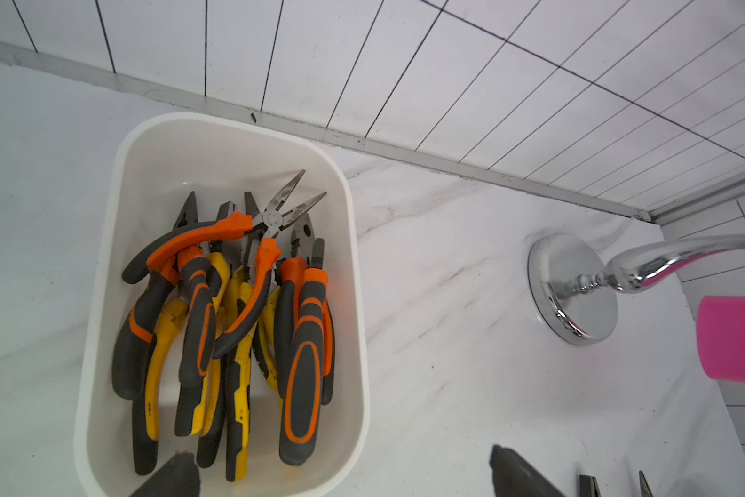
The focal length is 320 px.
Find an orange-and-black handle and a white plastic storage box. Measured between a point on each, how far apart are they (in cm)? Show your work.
Orange-and-black handle: at (137, 332), depth: about 19.8 cm
White plastic storage box: at (218, 157), depth: about 26.5 cm
Difference across the image: about 13.0 cm
Depth difference = 26.5 - 19.8 = 6.7 cm
Total distance = sqrt(difference across the image^2 + depth difference^2) = sqrt(13.0^2 + 6.7^2) = 14.6 cm
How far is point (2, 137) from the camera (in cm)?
23.4
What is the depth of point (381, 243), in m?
0.34
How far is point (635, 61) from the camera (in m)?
0.34
